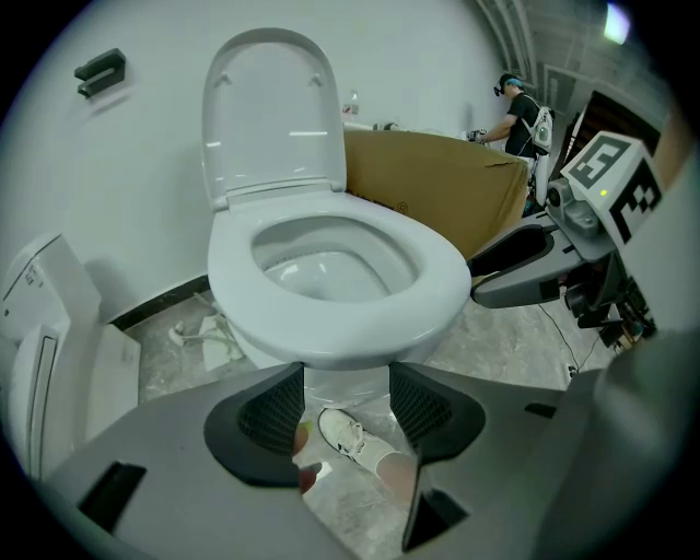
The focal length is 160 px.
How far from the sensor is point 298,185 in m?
0.414

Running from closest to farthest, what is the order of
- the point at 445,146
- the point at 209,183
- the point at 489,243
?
1. the point at 489,243
2. the point at 445,146
3. the point at 209,183

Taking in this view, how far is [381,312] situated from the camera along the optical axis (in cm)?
11.3

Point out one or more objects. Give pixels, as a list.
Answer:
- upright lid (268, 109)

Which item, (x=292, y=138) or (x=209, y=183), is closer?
(x=209, y=183)

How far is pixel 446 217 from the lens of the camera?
12.34 inches

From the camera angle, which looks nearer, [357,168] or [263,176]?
[263,176]

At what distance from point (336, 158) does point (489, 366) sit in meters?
0.964

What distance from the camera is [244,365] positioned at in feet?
1.597

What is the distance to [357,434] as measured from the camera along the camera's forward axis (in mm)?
328

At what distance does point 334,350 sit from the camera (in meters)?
0.095

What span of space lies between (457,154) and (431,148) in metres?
0.061

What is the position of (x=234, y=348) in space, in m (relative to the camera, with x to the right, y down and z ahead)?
(-0.427, 0.247, 0.519)

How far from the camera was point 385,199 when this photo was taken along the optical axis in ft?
1.391

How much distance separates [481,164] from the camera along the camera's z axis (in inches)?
8.44

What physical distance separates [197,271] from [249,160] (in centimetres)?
61.6

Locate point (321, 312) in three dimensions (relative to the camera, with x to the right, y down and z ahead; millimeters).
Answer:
(-19, 20, 109)

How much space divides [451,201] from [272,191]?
433mm
